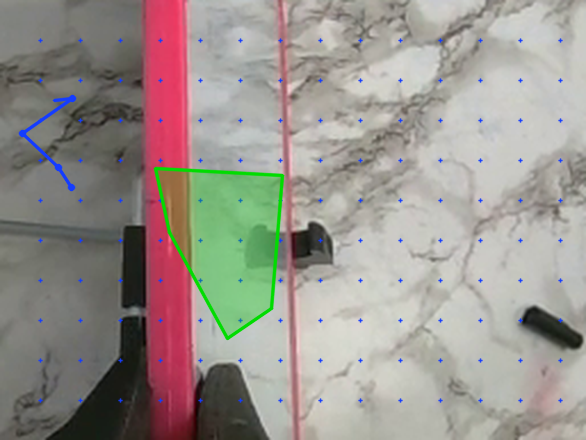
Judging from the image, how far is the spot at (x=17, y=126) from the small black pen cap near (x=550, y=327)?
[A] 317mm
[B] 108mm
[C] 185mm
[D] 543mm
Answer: A
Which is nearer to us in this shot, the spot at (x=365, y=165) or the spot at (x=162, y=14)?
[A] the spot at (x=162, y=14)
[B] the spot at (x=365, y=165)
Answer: A
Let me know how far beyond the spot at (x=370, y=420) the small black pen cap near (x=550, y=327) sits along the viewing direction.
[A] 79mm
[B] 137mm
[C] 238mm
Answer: A
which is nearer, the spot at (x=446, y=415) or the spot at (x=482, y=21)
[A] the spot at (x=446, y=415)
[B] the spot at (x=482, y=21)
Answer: A
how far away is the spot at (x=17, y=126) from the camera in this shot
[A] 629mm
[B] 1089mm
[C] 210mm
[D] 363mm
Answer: D
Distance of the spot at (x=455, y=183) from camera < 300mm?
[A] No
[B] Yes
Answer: A
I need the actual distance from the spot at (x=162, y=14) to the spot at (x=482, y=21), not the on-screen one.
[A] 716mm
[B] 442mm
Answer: B
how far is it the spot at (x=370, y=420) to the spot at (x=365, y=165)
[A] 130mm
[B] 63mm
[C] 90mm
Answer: A
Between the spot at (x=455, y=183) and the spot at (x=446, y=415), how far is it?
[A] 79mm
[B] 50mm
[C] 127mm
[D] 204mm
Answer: C
